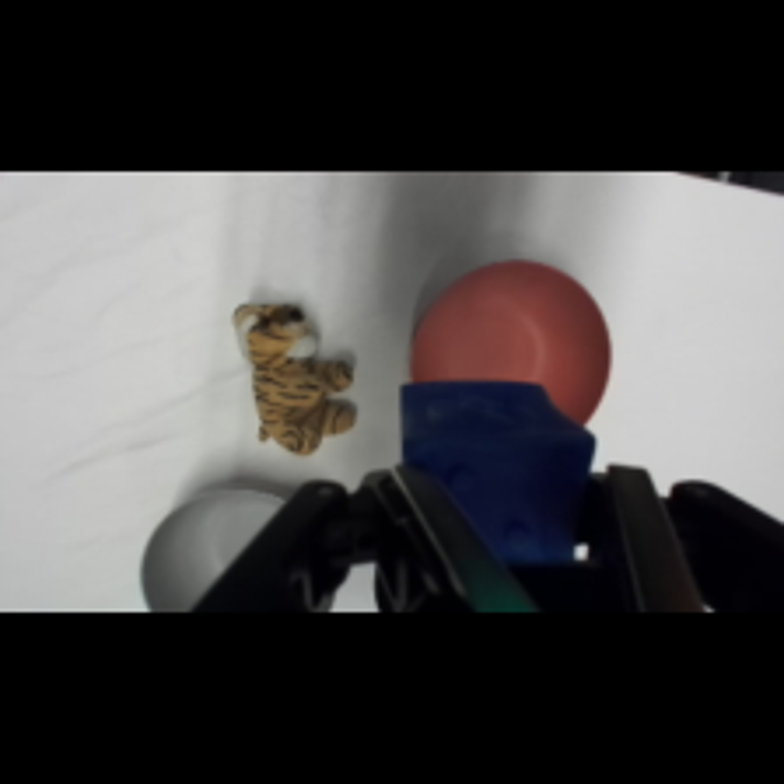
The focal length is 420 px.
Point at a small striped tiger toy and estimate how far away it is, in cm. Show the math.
Position in the image: (295, 411)
Edge pixels: (284, 307), (315, 448)
Apparent size = sqrt((315 - 284)^2 + (448 - 307)^2) = 144 px
Actual size ≈ 12.4 cm
Distance from the camera = focal length * actual size / apparent size = 420 * 12.4 / 144 = 36.2 cm
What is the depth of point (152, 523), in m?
0.435
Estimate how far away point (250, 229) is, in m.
0.390
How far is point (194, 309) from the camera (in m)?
0.400
